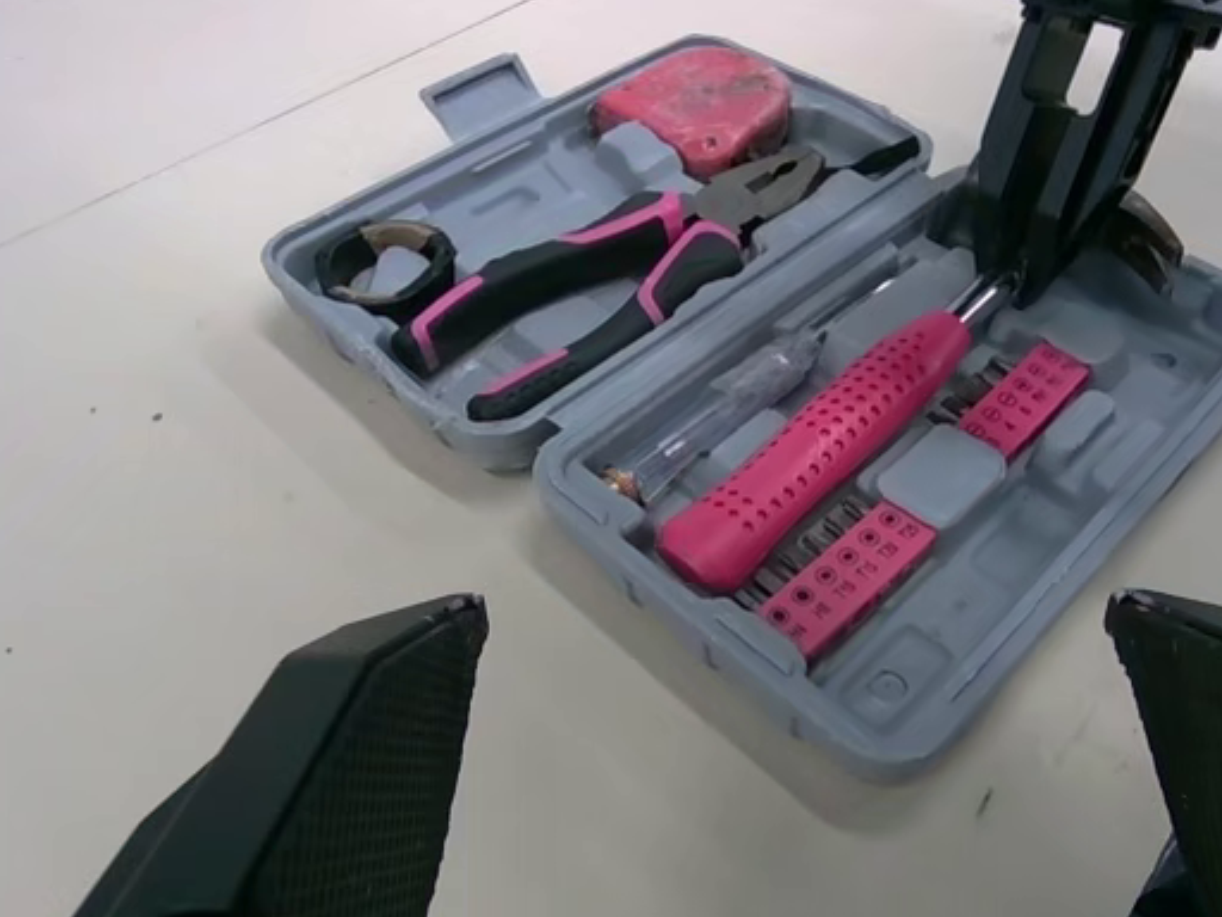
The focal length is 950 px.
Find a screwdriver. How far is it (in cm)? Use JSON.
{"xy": [717, 543], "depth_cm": 21.7}
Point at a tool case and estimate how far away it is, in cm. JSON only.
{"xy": [869, 256], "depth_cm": 28.9}
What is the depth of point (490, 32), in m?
0.417
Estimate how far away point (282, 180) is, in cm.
34.1
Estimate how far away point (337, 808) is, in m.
0.067
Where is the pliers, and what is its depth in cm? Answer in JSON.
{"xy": [679, 244], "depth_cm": 28.5}
